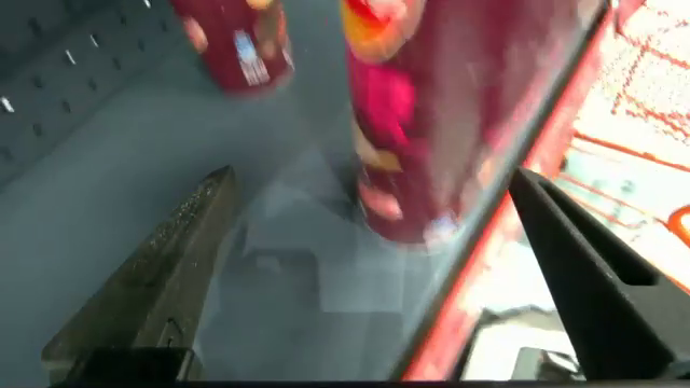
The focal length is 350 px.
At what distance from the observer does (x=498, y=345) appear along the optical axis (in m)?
0.81

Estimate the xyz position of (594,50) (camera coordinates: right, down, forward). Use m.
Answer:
(0.200, -0.119, 0.280)

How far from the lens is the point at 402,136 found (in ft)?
0.36

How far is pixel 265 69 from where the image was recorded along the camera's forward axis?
25.4cm

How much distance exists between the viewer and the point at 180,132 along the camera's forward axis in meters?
0.25

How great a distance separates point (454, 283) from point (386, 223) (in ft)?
0.18

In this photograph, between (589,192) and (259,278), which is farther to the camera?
(589,192)

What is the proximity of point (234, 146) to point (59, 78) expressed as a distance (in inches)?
5.01

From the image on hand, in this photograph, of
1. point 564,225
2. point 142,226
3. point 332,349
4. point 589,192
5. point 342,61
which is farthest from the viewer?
point 589,192

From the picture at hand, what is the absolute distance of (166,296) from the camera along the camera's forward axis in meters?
0.08

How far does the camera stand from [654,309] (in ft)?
0.23

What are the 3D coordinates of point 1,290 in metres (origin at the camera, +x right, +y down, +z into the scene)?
(-0.197, 0.053, 0.200)

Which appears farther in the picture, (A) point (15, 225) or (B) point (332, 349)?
(A) point (15, 225)

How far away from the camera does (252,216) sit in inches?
8.52

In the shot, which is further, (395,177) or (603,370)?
(395,177)

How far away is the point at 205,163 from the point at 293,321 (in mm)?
124

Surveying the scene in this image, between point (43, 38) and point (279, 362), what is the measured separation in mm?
247

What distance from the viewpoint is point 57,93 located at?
0.794 ft

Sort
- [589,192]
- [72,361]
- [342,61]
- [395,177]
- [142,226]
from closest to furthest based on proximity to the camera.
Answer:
[72,361] → [395,177] → [142,226] → [342,61] → [589,192]

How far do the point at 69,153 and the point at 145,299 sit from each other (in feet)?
0.78

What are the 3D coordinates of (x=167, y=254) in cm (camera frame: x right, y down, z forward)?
(-4.4, 1.4, 8.6)

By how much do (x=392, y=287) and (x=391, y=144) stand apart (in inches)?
4.07

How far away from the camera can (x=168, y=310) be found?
0.08 meters
